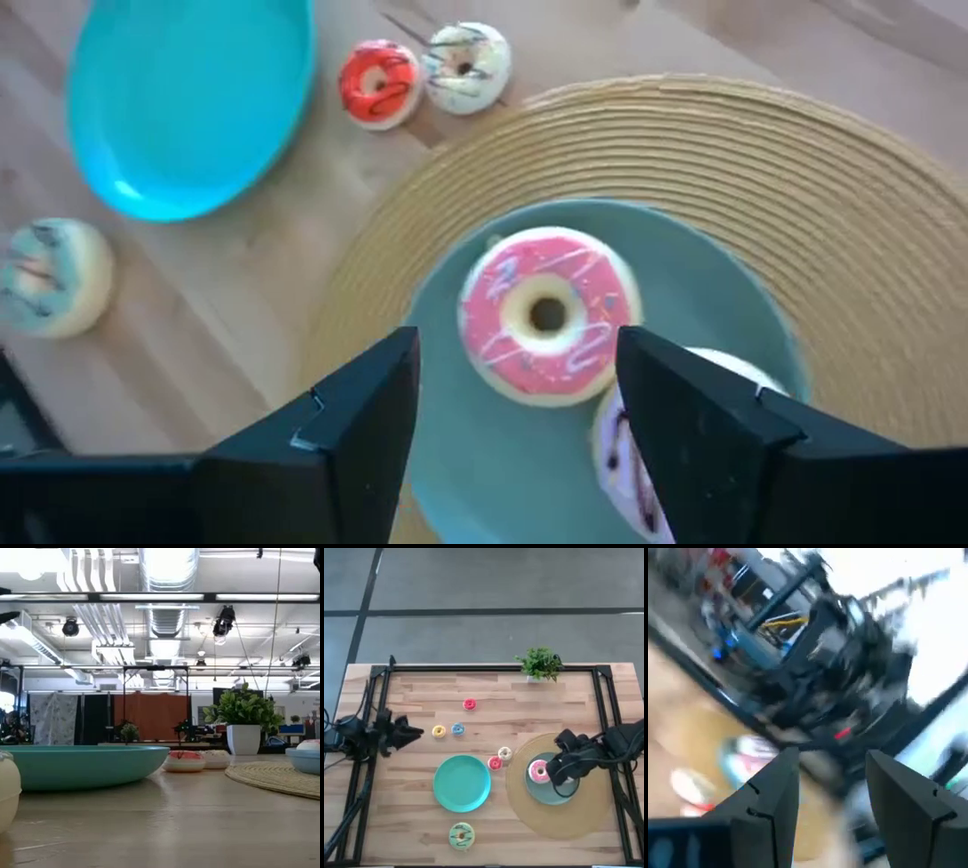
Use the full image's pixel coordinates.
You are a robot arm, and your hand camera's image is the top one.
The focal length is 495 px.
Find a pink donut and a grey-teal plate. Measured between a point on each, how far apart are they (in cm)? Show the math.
Pink donut: pixel (546, 314), depth ≈ 22.7 cm
Grey-teal plate: pixel (452, 484), depth ≈ 25.6 cm
Offset across the image ≈ 10.1 cm
Depth offset = 25.6 - 22.7 = 2.9 cm
Straight-line distance = √(offset across the image² + depth offset²) = √(10.1² + 2.9²) = 10.5 cm
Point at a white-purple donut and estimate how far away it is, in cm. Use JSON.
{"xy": [624, 452], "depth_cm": 20.4}
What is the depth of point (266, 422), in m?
0.065
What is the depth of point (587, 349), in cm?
21.3
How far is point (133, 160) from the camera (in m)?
0.328
